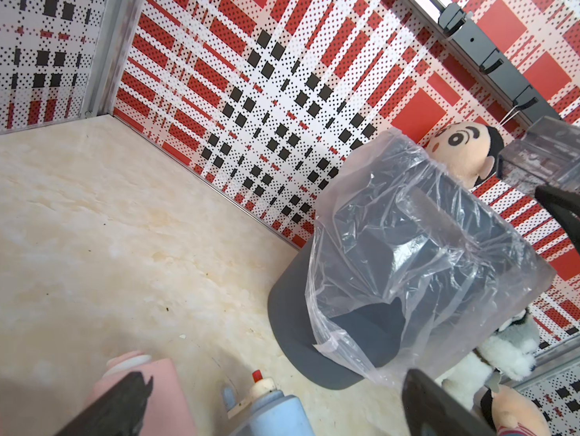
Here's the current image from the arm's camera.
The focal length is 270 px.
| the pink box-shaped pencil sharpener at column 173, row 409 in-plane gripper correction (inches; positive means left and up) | (+2.7, -3.7) |
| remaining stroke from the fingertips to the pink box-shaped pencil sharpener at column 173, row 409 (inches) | 1.9 |
